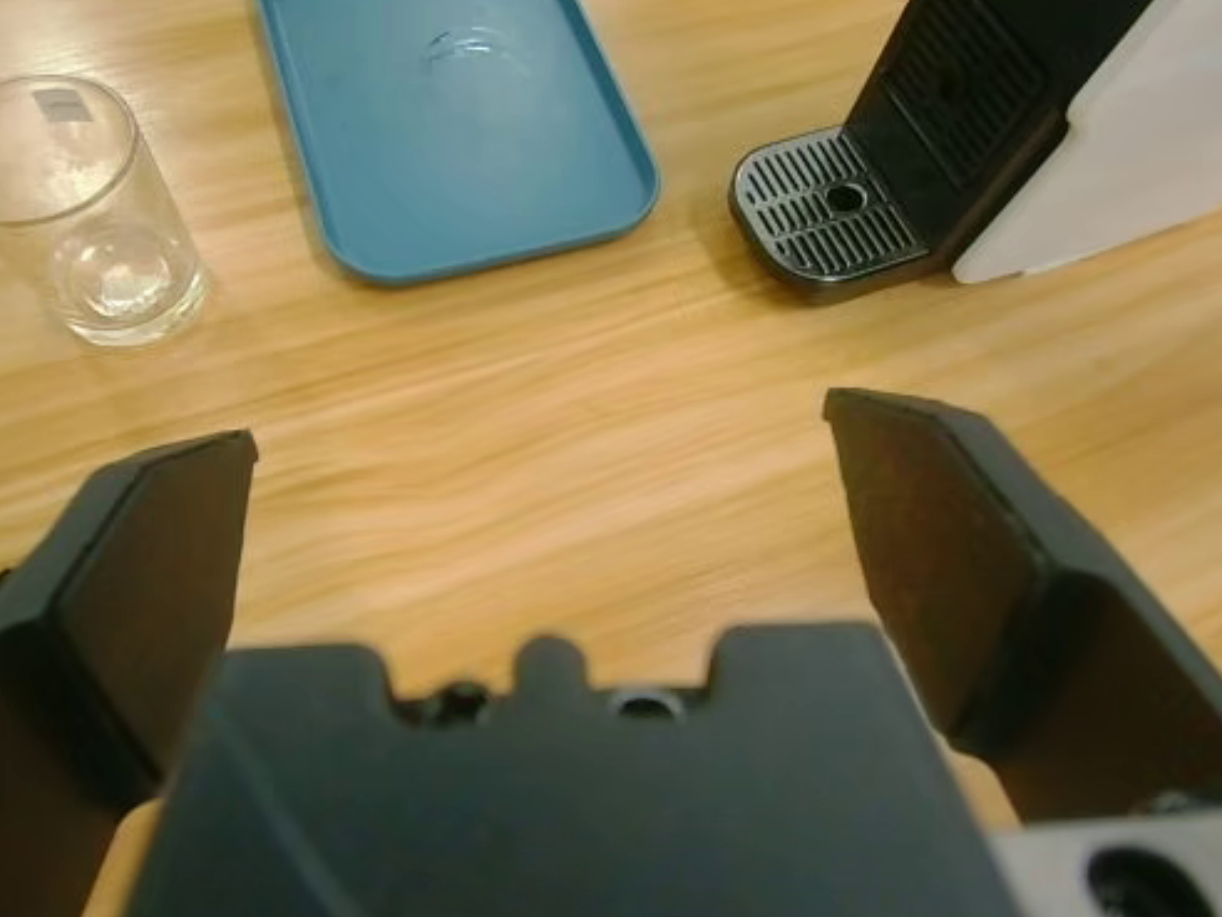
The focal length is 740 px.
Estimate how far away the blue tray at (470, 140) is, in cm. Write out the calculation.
Physical size ≈ 16.9 cm
Opposite edges: (297, 133), (598, 47)
Size in pixels = √((598 - 297)² + (133 - 47)²) = 313 px
Distance from the camera = focal length · physical size / size in pixels = 740 · 16.9 / 313 = 40.0 cm
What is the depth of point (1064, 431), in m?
0.343
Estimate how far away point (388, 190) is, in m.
0.366
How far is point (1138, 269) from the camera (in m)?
0.381
